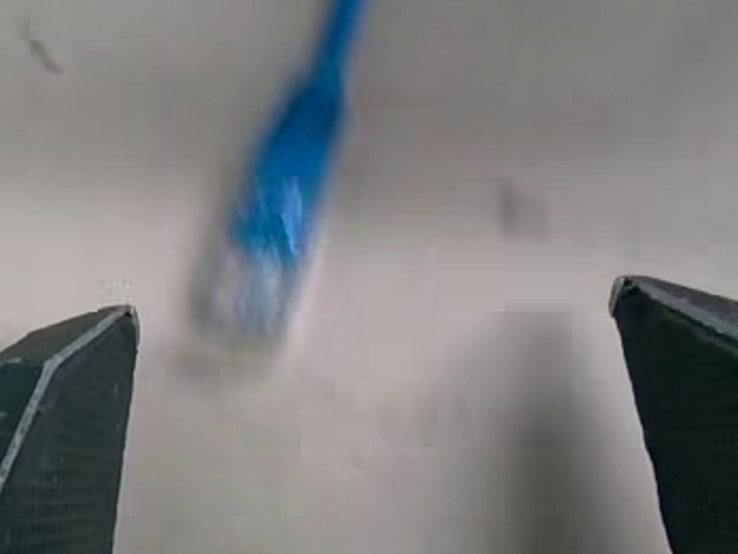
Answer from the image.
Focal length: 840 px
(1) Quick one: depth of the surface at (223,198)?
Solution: 11.5 cm
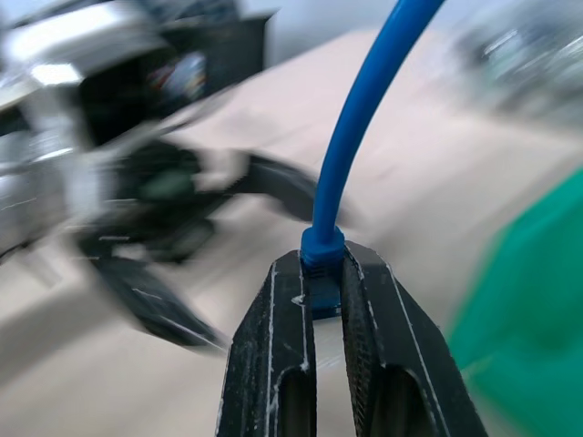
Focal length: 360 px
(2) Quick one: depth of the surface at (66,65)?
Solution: 12.7 cm
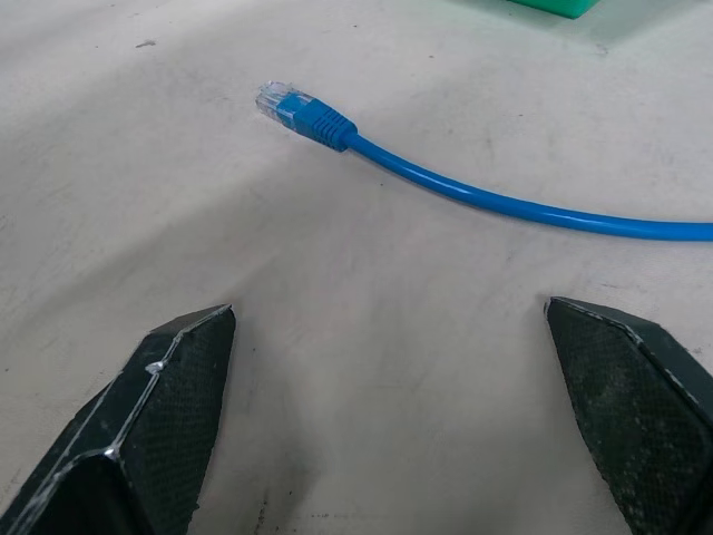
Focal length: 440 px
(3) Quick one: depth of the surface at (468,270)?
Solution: 10.9 cm
